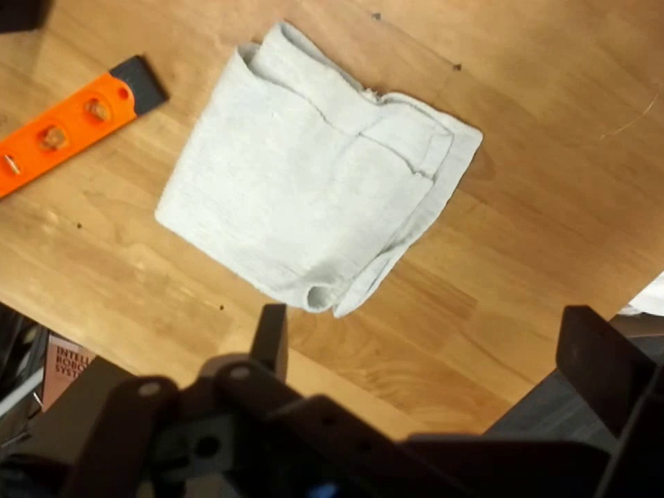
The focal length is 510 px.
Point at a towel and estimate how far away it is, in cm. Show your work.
Pixel: (322, 164)
Opposite edges: (199, 116), (418, 238)
Apparent span = √((418 − 199)² + (238 − 116)²) = 251 px
True span ≈ 20.2 cm
Depth = focal length × true span / apparent span = 510 × 20.2 / 251 = 41.0 cm
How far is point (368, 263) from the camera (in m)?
0.43
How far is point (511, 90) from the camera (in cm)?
36.8
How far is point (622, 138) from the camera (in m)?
0.37
